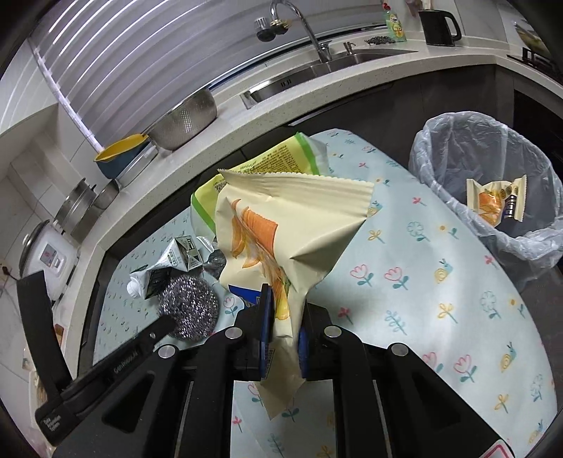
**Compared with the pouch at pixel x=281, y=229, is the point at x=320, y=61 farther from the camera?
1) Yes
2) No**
1

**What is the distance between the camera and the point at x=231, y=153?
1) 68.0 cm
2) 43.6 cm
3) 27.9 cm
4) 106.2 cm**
2

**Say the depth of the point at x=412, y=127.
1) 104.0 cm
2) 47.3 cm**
2

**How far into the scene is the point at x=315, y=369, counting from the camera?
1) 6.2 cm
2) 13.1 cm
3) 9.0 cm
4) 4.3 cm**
1

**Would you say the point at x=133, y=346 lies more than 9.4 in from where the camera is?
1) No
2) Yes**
1

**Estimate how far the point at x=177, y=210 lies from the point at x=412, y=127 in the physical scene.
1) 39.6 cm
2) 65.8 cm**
2

